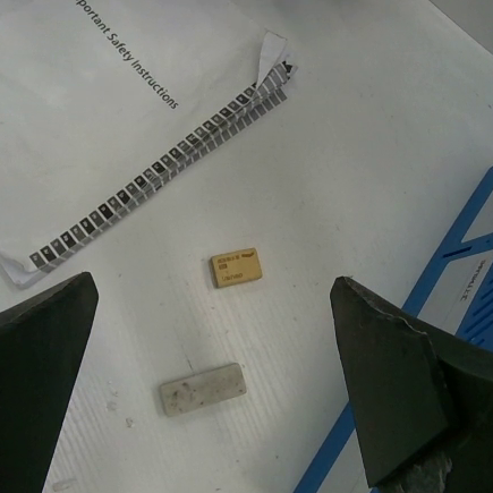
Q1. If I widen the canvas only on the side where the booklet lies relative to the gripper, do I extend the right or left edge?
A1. Left.

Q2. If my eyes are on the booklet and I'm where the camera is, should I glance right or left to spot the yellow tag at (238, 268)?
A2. Right.

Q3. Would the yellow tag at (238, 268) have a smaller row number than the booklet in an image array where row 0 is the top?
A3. No.

